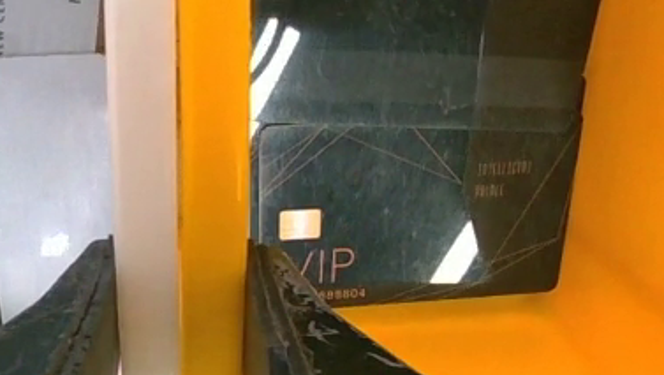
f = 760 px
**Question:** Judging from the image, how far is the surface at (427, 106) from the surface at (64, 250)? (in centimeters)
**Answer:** About 10.0 cm

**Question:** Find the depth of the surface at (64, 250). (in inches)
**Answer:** About 7.4 in

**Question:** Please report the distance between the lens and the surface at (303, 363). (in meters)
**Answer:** About 0.086 m

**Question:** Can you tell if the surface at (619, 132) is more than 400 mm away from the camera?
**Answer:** No

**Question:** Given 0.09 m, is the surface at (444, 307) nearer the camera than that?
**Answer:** No

